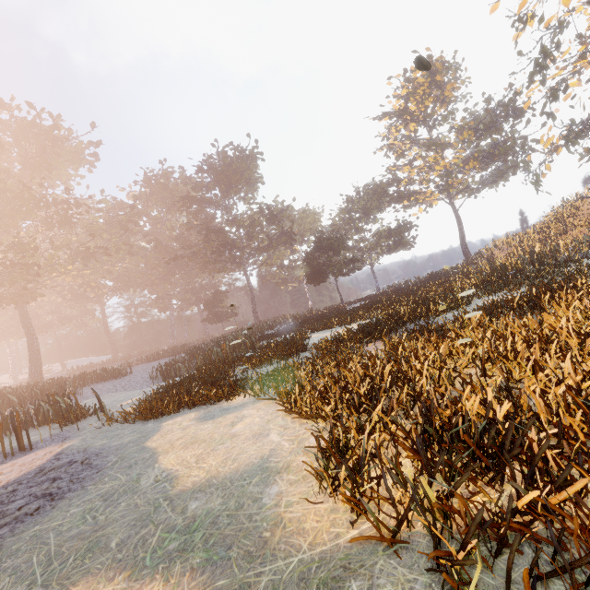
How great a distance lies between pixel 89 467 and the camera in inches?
207

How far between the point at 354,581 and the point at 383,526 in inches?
17.7

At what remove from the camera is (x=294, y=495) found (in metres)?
2.84

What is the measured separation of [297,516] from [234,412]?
3.93 metres

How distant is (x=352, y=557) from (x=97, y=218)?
160ft

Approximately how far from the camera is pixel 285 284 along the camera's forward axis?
5541 centimetres

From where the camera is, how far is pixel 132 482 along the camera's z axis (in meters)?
4.16

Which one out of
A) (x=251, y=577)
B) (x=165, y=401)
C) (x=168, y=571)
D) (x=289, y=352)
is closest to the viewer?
(x=251, y=577)

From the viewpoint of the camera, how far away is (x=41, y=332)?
51281 mm

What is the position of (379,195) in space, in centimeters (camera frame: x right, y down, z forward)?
(1380, -1621, 4825)

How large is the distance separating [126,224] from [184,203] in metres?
8.65

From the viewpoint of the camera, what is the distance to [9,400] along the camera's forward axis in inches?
695

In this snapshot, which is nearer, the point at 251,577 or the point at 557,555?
the point at 557,555

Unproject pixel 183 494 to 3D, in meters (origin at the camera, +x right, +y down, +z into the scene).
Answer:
(-1.30, 2.33, 3.44)

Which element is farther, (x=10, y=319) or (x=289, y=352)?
(x=10, y=319)

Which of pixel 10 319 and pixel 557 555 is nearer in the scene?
pixel 557 555

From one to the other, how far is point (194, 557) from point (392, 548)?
1628 mm

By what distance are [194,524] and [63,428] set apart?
999cm

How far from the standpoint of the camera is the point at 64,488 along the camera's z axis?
15.3 feet

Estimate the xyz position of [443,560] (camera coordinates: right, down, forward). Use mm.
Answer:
(861, 1532, 1705)

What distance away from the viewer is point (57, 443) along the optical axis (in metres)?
7.83

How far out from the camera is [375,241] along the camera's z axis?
4838 centimetres

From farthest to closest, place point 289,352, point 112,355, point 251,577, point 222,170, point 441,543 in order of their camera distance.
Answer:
point 112,355 → point 222,170 → point 289,352 → point 251,577 → point 441,543
